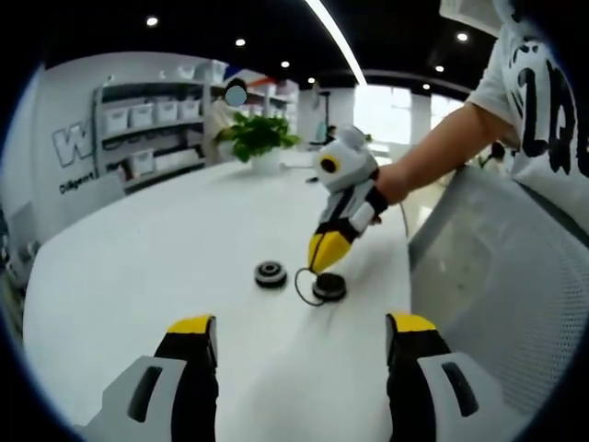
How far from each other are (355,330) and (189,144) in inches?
121.58

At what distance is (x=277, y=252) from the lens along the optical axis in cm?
32.4

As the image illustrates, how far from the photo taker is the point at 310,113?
15.129ft

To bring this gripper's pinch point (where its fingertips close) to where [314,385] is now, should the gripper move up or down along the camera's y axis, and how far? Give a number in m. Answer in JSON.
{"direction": "down", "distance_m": 0.084}

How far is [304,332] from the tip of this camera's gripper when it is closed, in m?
0.092

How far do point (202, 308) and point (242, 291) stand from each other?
60 millimetres

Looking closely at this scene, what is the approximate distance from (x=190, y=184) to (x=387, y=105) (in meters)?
5.143

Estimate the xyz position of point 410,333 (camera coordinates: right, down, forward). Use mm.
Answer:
(56, 54, 76)

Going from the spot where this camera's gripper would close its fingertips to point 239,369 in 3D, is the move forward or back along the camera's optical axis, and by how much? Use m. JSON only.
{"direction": "forward", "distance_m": 0.029}

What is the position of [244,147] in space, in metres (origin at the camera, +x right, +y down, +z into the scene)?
(-0.245, -0.351, 0.805)

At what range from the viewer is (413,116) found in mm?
3807

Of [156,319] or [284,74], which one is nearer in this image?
[156,319]

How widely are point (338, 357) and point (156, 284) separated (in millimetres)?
274

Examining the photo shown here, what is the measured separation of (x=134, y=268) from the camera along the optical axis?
26.3 cm

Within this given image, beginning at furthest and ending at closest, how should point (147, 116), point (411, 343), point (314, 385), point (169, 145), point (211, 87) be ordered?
1. point (169, 145)
2. point (211, 87)
3. point (147, 116)
4. point (314, 385)
5. point (411, 343)

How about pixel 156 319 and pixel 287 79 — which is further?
pixel 287 79

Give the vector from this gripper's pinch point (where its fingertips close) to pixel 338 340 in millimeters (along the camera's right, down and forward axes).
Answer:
(38, 61, 63)

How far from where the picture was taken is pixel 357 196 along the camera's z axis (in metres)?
0.233

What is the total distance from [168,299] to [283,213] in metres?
0.324

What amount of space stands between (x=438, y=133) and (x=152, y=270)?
1.772ft

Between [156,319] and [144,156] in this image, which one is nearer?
[156,319]

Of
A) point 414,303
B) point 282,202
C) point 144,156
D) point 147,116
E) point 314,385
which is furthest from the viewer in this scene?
point 144,156

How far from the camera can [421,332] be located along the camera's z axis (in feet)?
0.246

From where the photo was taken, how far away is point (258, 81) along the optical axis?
10.404ft

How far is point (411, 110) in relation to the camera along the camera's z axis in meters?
3.761

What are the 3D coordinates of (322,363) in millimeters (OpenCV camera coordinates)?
(23, 132, 154)

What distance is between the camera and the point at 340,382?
0.439 feet
